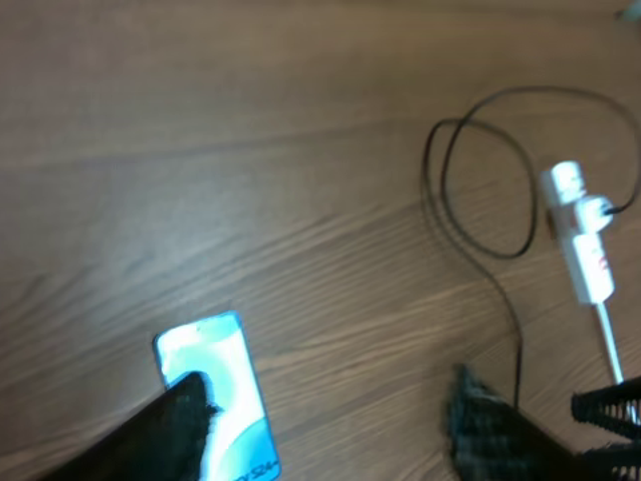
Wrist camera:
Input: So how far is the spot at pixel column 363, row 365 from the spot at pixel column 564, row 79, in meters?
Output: Roughly 0.582 m.
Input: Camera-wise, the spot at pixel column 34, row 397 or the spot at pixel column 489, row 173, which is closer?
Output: The spot at pixel column 34, row 397.
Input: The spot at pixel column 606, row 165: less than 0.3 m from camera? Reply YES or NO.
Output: NO.
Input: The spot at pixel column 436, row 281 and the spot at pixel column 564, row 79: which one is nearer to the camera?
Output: The spot at pixel column 436, row 281.
